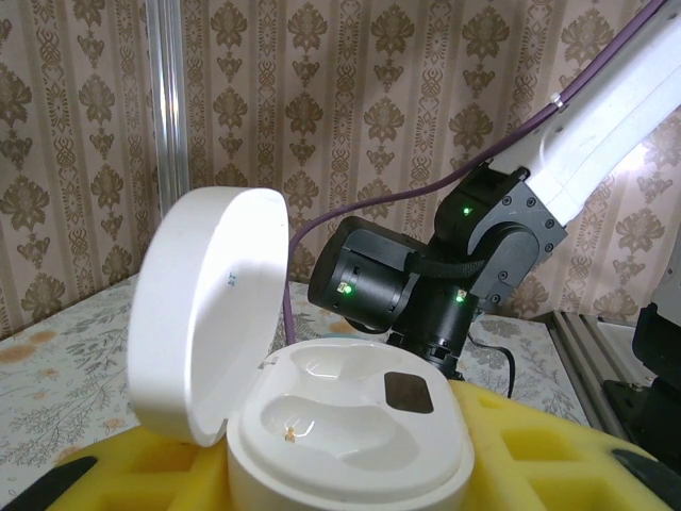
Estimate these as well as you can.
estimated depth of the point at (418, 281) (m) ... 0.31
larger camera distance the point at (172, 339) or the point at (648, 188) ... point at (648, 188)
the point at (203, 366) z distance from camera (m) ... 0.06
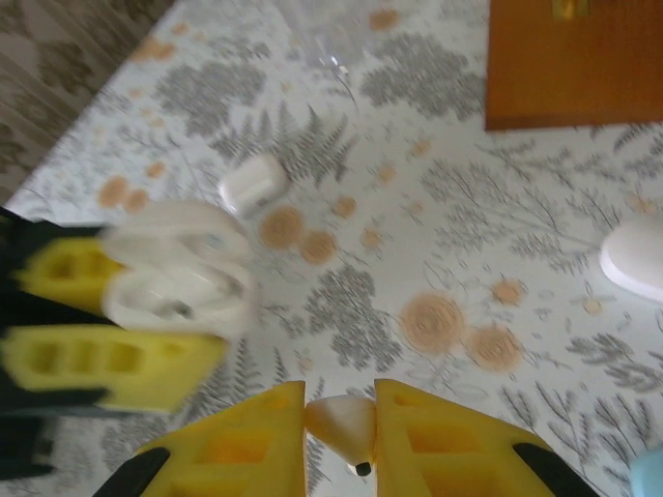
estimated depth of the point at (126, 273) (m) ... 0.13
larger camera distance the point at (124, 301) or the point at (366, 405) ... point at (124, 301)
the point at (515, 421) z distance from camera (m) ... 0.23
